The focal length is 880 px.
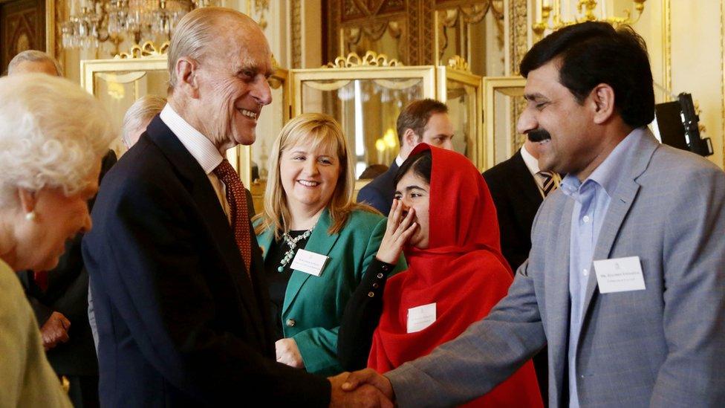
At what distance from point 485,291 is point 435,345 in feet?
0.82

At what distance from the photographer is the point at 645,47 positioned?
2.32 metres

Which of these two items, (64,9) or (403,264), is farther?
(64,9)

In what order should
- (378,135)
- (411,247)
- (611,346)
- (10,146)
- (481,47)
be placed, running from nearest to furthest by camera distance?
1. (10,146)
2. (611,346)
3. (411,247)
4. (378,135)
5. (481,47)

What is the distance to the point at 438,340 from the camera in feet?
9.66

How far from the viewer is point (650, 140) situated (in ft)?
7.24

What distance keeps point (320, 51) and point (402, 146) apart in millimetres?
6200

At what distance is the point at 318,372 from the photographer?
3.21 meters

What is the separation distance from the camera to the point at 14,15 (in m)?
12.1

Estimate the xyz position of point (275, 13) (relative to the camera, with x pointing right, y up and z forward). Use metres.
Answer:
(-1.06, 2.33, 10.77)

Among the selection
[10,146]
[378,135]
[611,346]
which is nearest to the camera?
[10,146]

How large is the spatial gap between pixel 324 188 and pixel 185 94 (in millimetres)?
1338

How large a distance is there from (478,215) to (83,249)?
1.55 m

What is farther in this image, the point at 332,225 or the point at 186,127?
the point at 332,225

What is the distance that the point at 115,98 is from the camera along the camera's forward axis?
672 cm

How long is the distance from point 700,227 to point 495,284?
114cm

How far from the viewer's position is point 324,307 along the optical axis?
3.29 meters

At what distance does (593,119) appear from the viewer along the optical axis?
2242 mm

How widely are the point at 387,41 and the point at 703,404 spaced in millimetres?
9622

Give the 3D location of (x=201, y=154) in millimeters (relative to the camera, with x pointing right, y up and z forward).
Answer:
(-401, 124, 2203)

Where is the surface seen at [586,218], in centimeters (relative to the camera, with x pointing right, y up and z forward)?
(57, -4, 225)

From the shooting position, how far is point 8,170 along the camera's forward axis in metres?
1.55

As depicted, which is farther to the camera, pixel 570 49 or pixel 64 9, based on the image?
pixel 64 9
